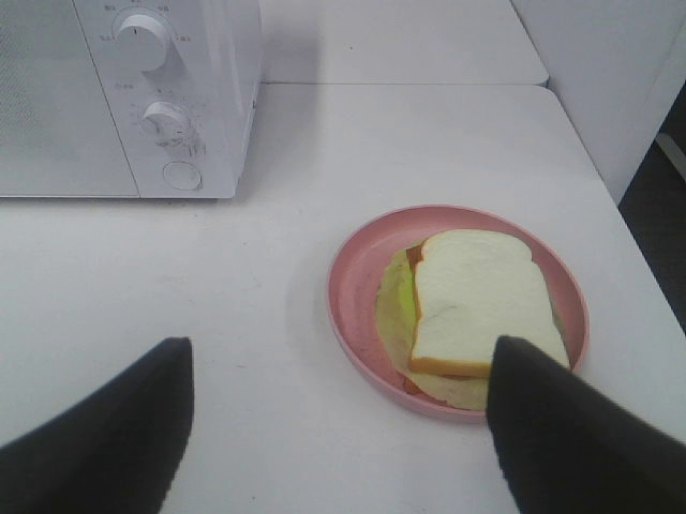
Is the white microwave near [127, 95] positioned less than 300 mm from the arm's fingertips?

no

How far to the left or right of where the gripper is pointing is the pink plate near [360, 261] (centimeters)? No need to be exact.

2 cm to the right

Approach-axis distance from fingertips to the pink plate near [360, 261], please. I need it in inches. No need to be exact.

13 in

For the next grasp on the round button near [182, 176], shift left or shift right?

left

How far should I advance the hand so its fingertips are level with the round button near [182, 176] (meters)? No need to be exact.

0.40 m

